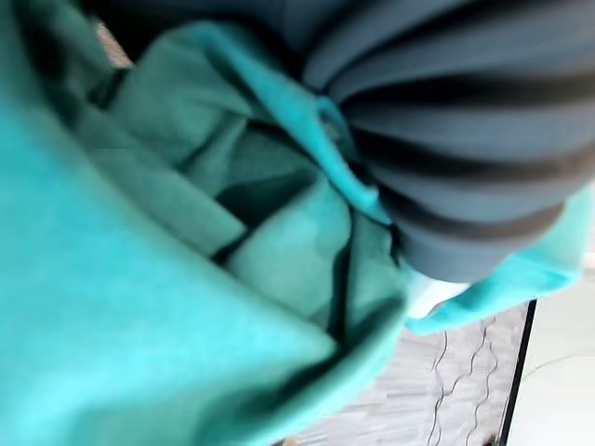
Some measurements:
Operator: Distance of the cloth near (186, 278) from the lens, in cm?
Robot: 6.8 cm
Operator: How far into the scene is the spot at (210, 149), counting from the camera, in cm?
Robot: 7.8 cm
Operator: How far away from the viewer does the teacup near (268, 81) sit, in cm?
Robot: Not in frame
